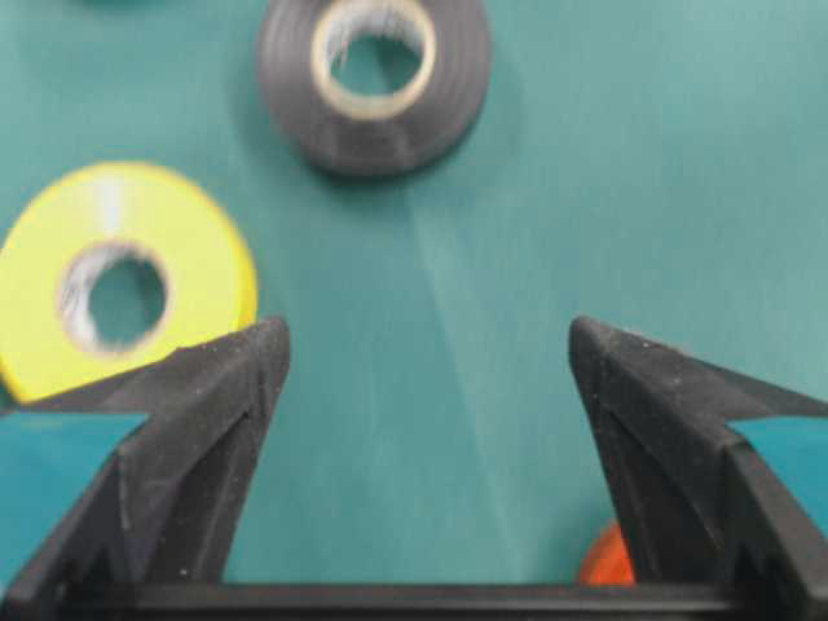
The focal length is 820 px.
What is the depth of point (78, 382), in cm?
23.5
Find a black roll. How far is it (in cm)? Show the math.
Position in the image: (392, 136)
Edges: (263, 87), (487, 87)
Size in pixels = 487 - 263 = 224 px
Real size ≈ 6.6 cm
Depth = focal length * real size / size in pixels = 820 * 6.6 / 224 = 24.2 cm
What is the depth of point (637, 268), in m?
0.25
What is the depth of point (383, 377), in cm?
24.8
